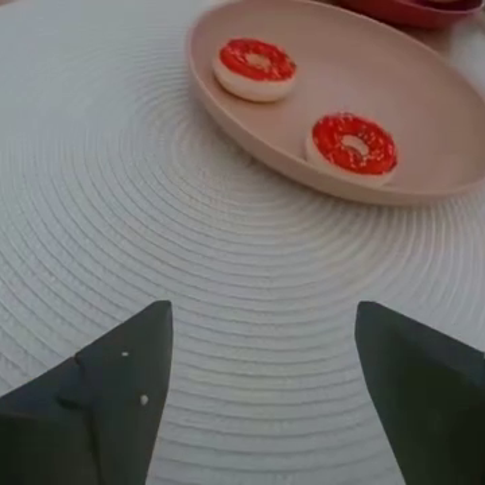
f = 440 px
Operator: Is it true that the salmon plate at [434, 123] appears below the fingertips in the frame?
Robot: no
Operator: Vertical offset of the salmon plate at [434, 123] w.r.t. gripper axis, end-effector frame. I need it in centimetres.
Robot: 3.2 up
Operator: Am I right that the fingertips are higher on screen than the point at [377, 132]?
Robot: no
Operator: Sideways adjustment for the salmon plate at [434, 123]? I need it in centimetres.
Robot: 12.0 right
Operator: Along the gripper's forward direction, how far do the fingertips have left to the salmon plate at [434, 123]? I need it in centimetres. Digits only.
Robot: 19.4
